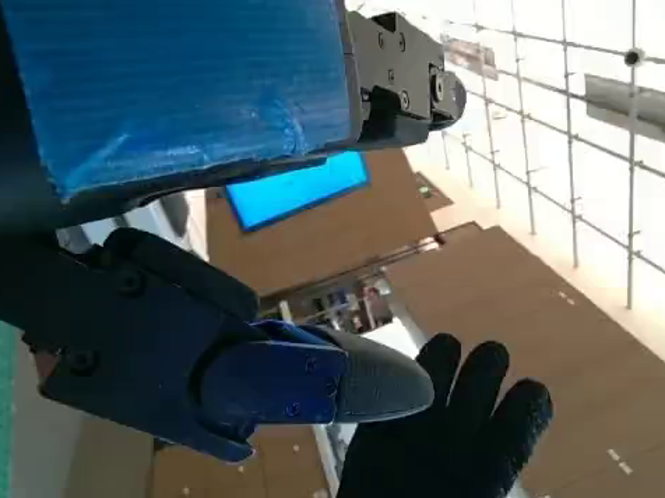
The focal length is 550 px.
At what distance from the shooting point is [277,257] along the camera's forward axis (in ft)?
13.335

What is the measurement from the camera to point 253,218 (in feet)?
4.232

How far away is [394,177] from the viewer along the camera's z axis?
4395 mm

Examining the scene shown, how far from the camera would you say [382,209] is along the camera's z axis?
4.248 meters

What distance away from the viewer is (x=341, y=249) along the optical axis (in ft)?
13.412
